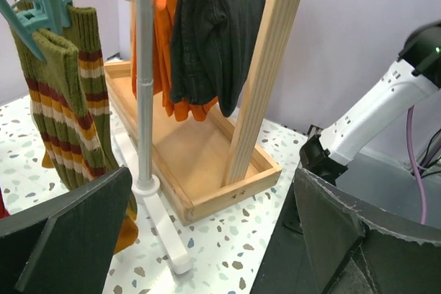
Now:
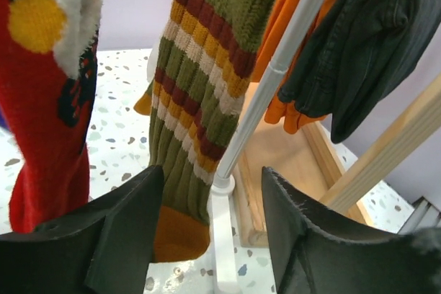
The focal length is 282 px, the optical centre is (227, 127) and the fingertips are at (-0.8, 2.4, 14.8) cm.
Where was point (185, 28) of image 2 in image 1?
[45, 104]
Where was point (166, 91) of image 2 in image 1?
[54, 145]
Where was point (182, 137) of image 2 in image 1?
[81, 169]
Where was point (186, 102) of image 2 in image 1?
[71, 147]
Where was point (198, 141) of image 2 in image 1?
[88, 169]
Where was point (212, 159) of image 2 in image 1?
[100, 177]
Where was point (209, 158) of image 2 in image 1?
[98, 176]
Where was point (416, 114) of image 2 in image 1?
[254, 79]
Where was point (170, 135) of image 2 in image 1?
[73, 172]
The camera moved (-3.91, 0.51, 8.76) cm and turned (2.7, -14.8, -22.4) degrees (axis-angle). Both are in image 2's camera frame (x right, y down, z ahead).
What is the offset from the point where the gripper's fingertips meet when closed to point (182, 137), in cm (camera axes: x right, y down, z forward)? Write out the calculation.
Same point in image 1: (81, 169)
Lens distortion: small, but the shift is too small to rely on once the turn is undone
Estimated depth ≈ 15.0 cm
Right of the camera = (x - centre x) · depth / focal length = (182 - 227) · 15.0 / 282 = -2.4 cm
Down from the camera = (y - centre y) · depth / focal length = (137 - 127) · 15.0 / 282 = 0.5 cm
Offset = (right, down, depth) - fingertips = (-2.4, 0.5, 15.0) - (-0.8, 2.4, 14.8) = (-1.6, -1.9, 0.2) cm
Would closing now pinch that exact spot? no
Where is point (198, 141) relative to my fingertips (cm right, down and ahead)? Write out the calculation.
Same point in image 1: (88, 169)
Lens distortion: small
Without the rotation = (88, 169) rotated by (-2.7, 14.8, 22.4) degrees = (161, 140)
Shift in x = 161 - 198 = -37 px
Pixels from centre = 161 - 227 = -66 px
Depth = (focal length · move right - pixels from centre · move ahead) / shift = (282 · (-3.91) - (-66) · 8.76) / (-37) = (-1102.62 - (-578.16)) / (-37) = -524.46 / (-37) = 14.2 cm
Right of the camera = (x - centre x) · depth / focal length = (198 - 227) · 14.2 / 282 = -1.5 cm
Down from the camera = (y - centre y) · depth / focal length = (141 - 127) · 14.2 / 282 = 0.7 cm
Offset = (right, down, depth) - fingertips = (-1.5, 0.7, 14.2) - (-0.8, 2.4, 14.8) = (-0.7, -1.7, -0.6) cm
Would closing now pinch that exact spot? maybe
